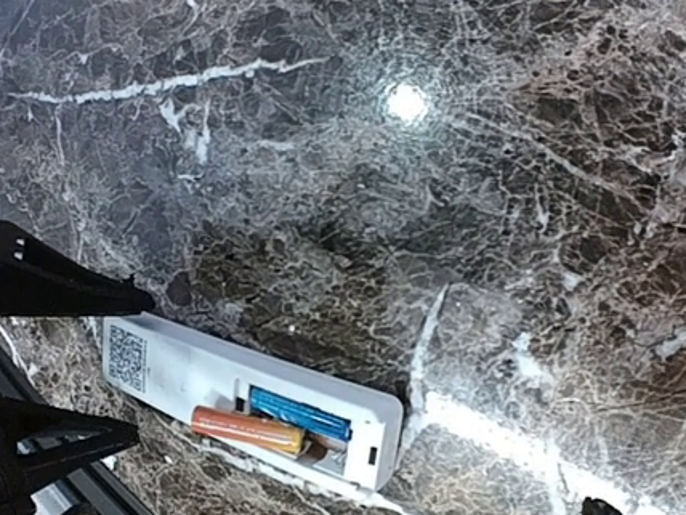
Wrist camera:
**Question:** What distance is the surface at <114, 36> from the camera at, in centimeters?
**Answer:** 26.9 cm

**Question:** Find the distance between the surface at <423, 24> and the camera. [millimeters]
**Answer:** 179 mm

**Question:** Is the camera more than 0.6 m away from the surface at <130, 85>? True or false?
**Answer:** false

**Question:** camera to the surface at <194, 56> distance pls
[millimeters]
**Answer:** 236 mm

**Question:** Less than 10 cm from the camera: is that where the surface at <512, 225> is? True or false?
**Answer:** false

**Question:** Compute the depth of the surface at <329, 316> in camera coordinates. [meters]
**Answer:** 0.202 m

